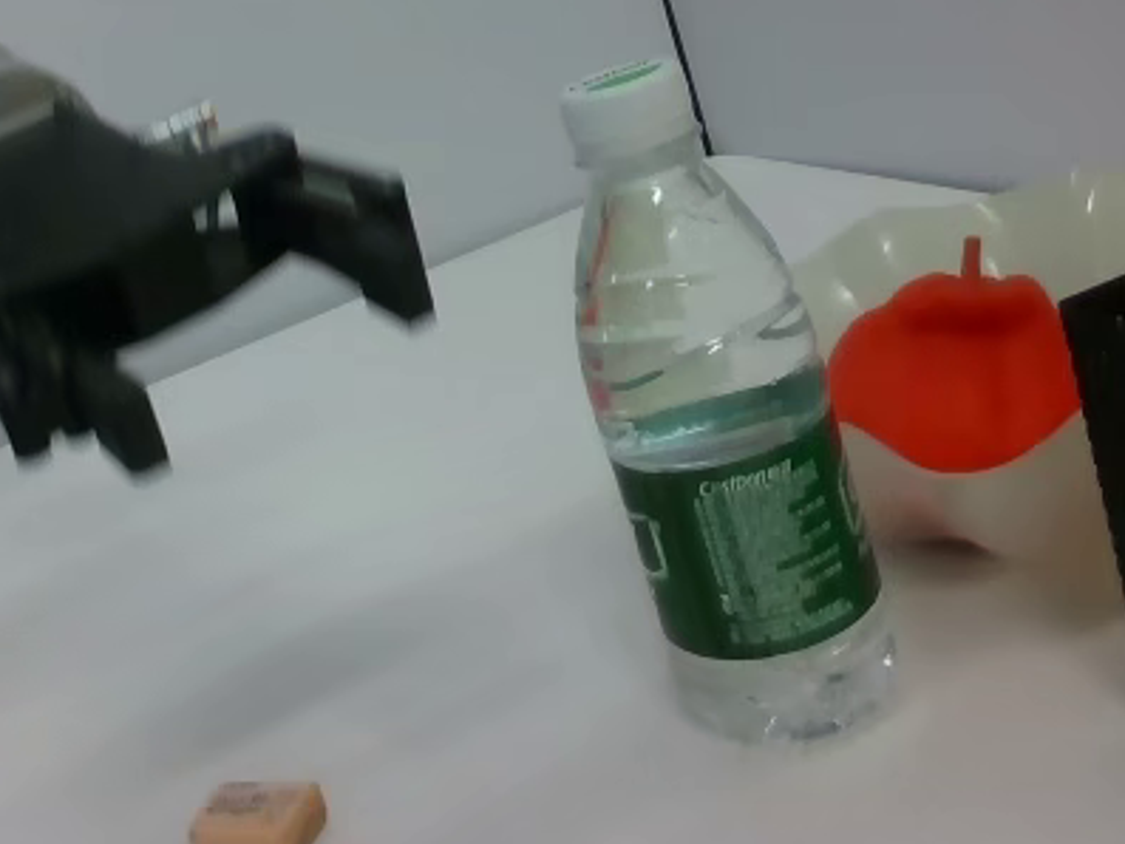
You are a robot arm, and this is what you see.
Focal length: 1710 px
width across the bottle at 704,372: 6 centimetres
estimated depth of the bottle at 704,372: 42 centimetres
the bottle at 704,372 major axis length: 18 centimetres
